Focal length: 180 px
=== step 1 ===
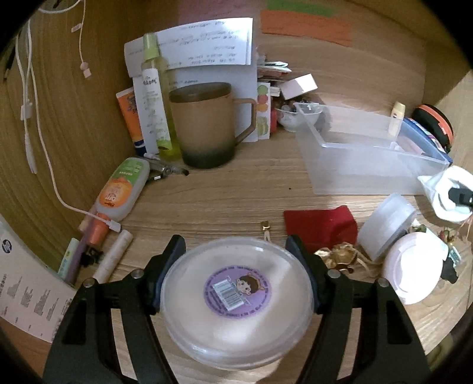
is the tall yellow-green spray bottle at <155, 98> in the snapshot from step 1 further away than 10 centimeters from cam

yes

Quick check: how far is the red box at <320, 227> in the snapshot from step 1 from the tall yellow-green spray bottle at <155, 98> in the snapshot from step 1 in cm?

27.2 centimeters

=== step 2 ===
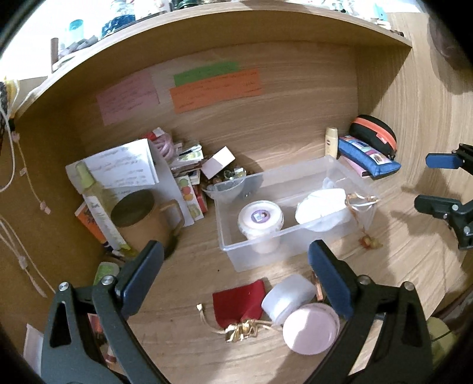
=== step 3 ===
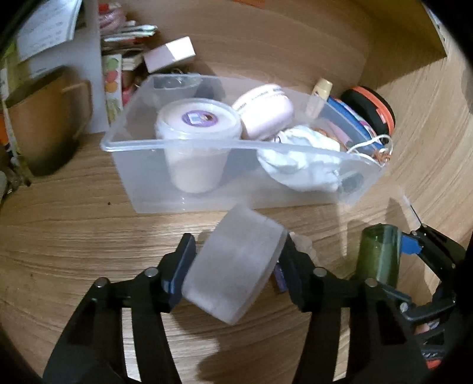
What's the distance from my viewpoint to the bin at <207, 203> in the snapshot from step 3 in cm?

14.8 centimeters

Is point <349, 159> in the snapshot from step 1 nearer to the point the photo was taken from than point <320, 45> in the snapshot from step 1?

yes

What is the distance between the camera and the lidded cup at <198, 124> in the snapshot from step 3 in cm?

12.6 centimeters

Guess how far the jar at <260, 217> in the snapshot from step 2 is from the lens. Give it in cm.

26.7 centimeters

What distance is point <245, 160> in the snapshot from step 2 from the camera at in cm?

46.1 centimeters

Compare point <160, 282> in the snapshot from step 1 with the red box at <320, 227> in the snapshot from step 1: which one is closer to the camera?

point <160, 282> in the snapshot from step 1

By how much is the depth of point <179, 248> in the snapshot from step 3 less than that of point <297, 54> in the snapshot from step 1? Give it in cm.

20.4 centimeters

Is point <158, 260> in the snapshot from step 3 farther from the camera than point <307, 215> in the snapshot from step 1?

no

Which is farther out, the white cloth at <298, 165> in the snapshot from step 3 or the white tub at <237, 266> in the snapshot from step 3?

the white cloth

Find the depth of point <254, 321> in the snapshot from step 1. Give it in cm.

6.5 centimeters

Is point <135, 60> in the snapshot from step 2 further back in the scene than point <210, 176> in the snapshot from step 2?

no

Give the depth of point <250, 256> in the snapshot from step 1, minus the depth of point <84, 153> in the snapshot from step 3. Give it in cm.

-8.0 centimeters

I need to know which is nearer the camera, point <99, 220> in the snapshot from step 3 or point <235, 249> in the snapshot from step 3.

point <235, 249> in the snapshot from step 3

